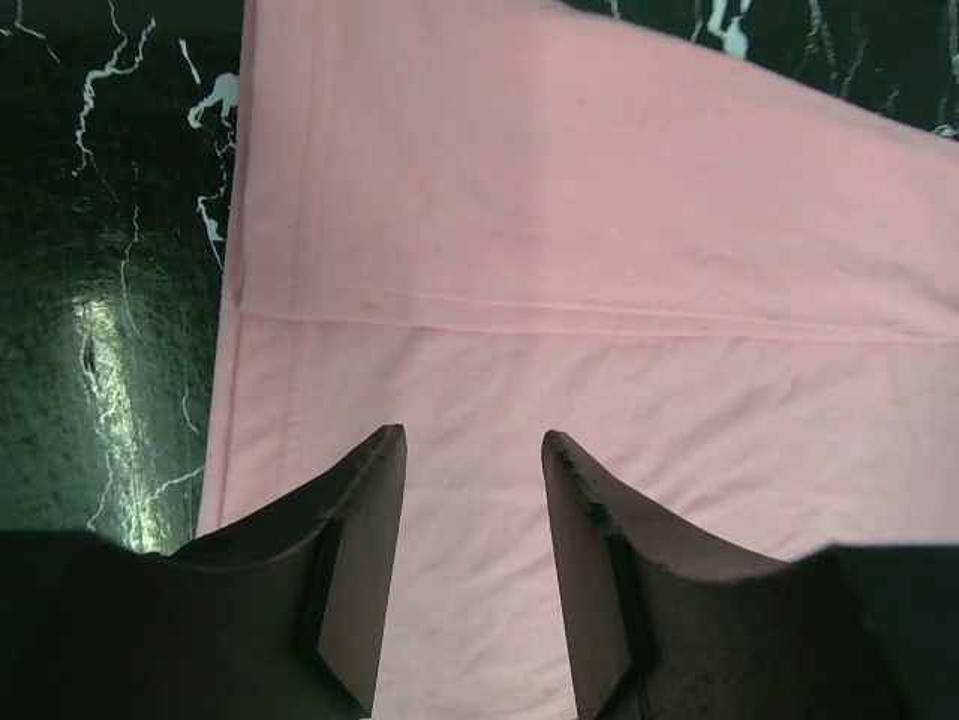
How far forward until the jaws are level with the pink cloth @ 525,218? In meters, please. 0.102
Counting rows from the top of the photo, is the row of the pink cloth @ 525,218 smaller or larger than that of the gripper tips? smaller
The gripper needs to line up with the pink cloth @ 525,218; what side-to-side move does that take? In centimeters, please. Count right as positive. 1.7
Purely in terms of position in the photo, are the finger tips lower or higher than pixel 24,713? higher
